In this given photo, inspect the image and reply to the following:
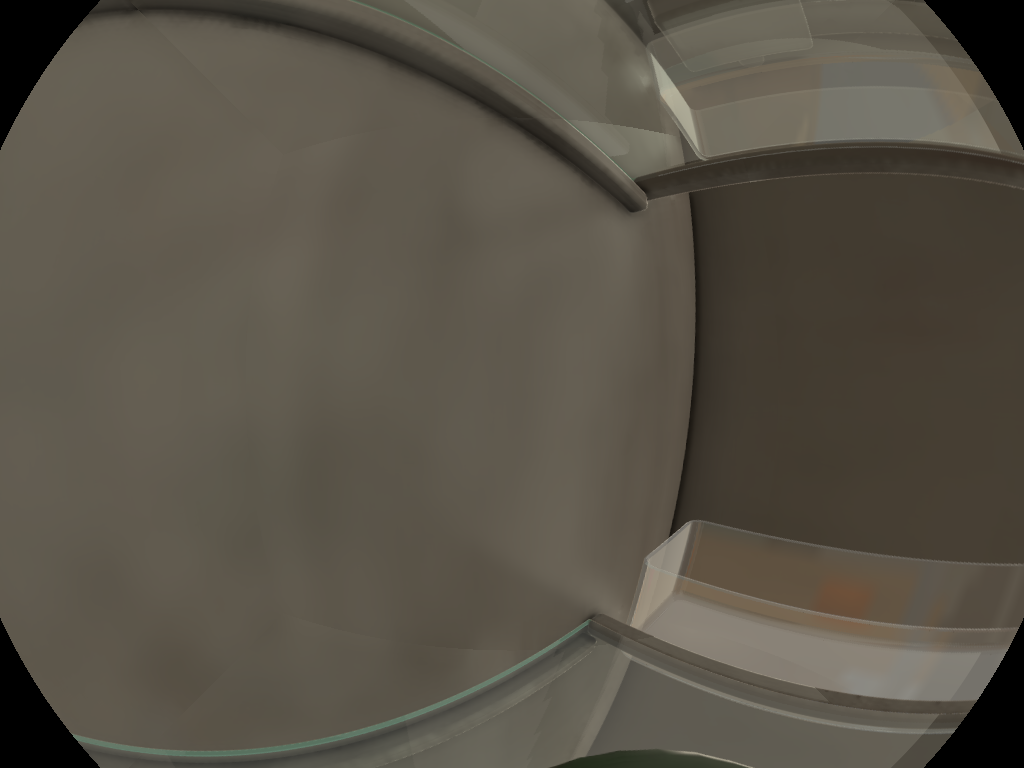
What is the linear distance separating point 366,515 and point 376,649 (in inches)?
1.98

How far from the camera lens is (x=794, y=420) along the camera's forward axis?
181mm

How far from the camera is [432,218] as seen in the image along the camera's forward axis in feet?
0.283

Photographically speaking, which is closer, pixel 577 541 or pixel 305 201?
pixel 305 201

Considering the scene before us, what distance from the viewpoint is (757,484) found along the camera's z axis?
19.7 cm

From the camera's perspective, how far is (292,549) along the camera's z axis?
65 millimetres

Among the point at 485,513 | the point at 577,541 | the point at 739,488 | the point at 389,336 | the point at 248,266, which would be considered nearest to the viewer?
the point at 248,266

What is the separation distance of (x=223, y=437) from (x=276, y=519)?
0.023 metres

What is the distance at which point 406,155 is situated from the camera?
3.07 inches

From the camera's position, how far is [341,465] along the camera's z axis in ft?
0.244

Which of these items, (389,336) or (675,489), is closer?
(389,336)

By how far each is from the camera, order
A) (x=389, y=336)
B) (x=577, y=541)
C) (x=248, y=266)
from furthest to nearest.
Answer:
1. (x=577, y=541)
2. (x=389, y=336)
3. (x=248, y=266)

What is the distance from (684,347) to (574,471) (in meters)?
0.143

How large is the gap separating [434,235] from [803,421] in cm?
25.3

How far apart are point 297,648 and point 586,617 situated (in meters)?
0.157

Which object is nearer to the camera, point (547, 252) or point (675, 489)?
point (547, 252)

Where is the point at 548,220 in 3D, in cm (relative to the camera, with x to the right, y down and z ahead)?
(1.4, -6.2, 11.8)

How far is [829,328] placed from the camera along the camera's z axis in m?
0.162

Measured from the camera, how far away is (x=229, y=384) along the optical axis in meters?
0.055

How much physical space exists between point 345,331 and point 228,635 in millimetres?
90

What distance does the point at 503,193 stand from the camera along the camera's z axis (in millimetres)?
103

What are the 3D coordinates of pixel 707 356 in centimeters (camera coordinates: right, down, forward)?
(15.4, -2.2, 23.7)

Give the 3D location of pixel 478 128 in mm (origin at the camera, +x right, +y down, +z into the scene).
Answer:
(-11, -87, 93)
